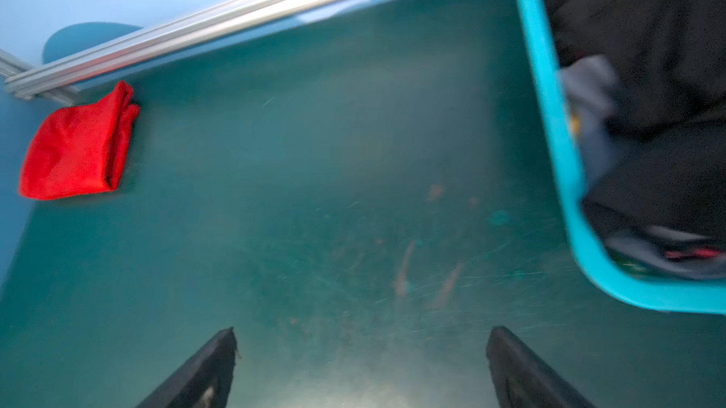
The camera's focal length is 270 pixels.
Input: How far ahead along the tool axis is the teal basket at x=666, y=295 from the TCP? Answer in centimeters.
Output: 5.0
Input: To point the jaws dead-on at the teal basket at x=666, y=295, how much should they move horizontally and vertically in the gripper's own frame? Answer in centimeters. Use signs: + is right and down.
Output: [+17.7, +2.8]
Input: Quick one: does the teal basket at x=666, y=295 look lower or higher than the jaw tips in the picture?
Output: higher
